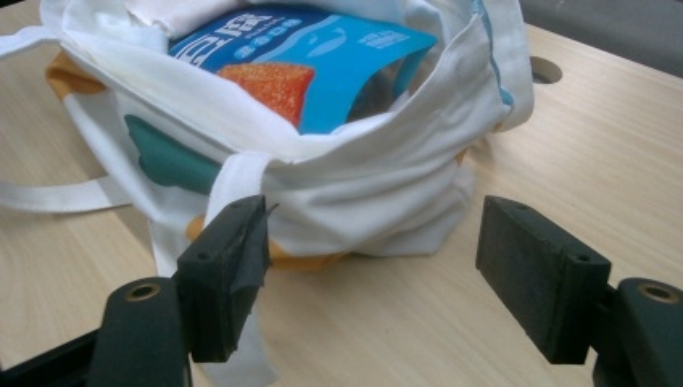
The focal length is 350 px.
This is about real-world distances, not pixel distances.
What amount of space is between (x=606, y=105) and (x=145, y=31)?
0.40m

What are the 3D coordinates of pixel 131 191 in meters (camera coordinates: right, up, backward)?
(-0.128, 0.001, -0.212)

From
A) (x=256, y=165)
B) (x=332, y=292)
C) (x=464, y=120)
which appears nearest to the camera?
(x=256, y=165)

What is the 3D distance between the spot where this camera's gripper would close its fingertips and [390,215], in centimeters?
6.3

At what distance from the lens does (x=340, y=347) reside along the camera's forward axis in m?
0.20

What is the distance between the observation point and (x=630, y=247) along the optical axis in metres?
0.23

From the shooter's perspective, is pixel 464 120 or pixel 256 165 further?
pixel 464 120

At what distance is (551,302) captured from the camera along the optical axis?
0.07 metres

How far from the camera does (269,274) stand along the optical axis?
8.74 inches

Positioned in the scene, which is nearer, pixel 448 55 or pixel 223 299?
pixel 223 299

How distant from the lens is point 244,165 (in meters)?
0.13

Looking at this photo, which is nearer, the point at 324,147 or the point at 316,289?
the point at 324,147

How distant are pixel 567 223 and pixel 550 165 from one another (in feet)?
0.18

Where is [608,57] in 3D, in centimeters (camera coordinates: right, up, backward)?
(28.0, 14.2, -36.4)

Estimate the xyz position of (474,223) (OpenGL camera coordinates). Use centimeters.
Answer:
(9.3, -2.1, -24.4)

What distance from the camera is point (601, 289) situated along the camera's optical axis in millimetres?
68

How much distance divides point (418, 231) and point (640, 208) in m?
0.17

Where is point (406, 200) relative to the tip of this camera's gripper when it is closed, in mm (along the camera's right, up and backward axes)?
(24, 3, -64)

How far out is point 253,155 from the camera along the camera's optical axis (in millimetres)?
139

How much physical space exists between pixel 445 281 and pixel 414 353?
49 millimetres

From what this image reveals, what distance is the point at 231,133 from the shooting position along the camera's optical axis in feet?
0.58

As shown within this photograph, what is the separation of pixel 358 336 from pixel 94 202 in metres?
0.21

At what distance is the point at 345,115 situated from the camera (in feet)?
0.57

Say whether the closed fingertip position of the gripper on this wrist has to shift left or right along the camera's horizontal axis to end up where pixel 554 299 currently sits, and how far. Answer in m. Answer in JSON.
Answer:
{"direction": "right", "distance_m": 0.035}

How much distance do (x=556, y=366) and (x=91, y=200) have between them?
1.038ft

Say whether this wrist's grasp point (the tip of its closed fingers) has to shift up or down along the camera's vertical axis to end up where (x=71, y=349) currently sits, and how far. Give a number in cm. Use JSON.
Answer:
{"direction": "down", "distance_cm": 2.0}

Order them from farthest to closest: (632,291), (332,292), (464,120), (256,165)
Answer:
1. (332,292)
2. (464,120)
3. (256,165)
4. (632,291)
